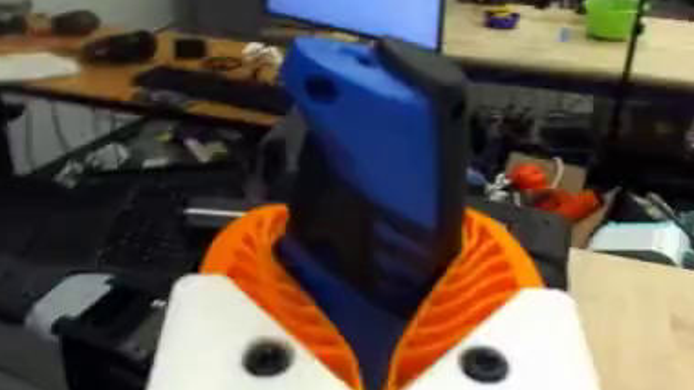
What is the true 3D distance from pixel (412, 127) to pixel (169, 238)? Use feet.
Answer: Roughly 2.6 feet.
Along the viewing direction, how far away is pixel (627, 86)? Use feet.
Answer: Roughly 6.6 feet.
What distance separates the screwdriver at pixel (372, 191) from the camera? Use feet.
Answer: Roughly 0.5 feet.
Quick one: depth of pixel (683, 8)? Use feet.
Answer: Roughly 18.8 feet.
